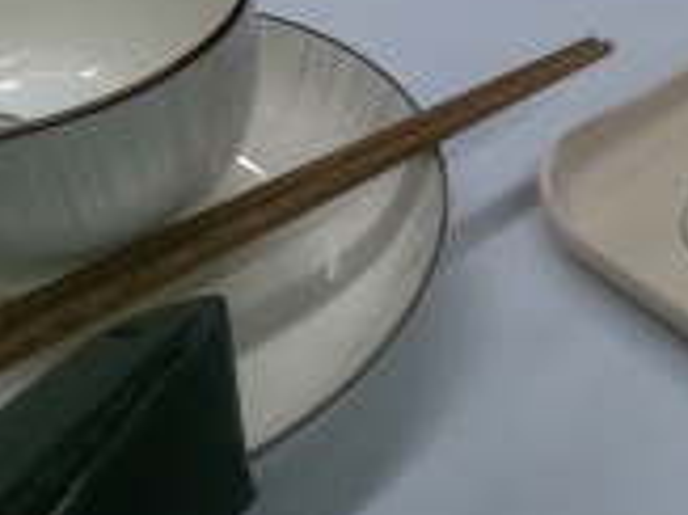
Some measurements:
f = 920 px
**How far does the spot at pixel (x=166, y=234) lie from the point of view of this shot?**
8.2 in.

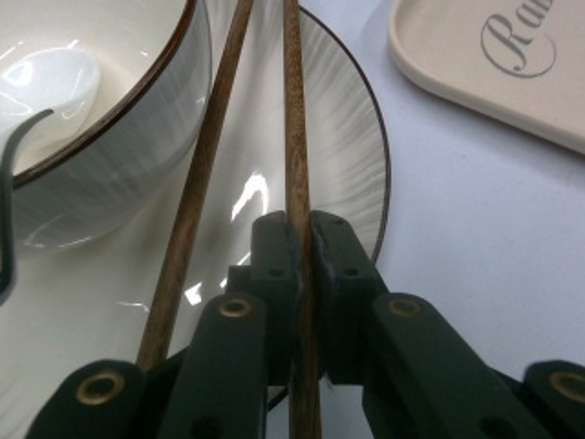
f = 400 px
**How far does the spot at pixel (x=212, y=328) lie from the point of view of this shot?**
2.5 in.

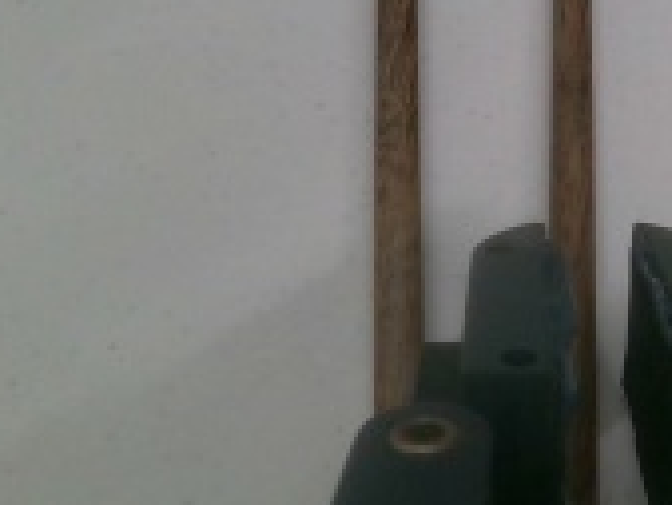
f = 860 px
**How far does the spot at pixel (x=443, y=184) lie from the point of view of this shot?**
4.7 in.

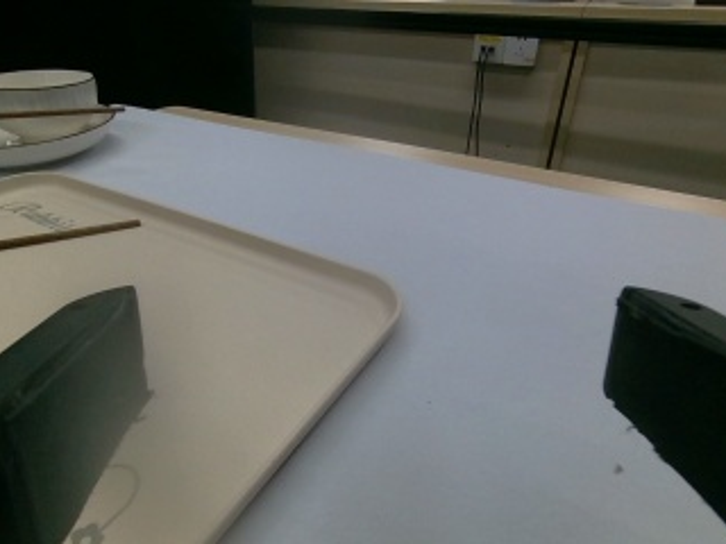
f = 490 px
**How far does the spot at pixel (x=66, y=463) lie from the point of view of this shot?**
2.5 in.

